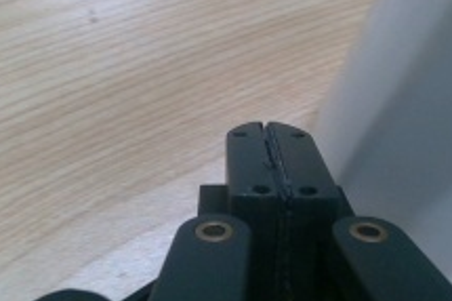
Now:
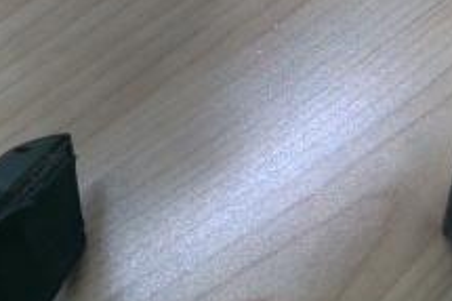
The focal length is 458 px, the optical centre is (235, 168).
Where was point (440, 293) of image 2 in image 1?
out of view
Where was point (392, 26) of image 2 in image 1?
out of view
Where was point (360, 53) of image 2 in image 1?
out of view
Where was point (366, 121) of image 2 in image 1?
out of view
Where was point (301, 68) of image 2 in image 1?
out of view
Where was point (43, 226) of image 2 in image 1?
on the gripper
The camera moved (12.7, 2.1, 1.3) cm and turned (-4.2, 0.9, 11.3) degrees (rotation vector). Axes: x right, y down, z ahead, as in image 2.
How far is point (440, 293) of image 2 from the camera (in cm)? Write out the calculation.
In image 1: out of view, so can't triangulate
Depth ≈ 9.7 cm
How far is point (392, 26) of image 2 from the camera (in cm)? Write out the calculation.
In image 1: out of view, so can't triangulate
Depth ≈ 12.8 cm
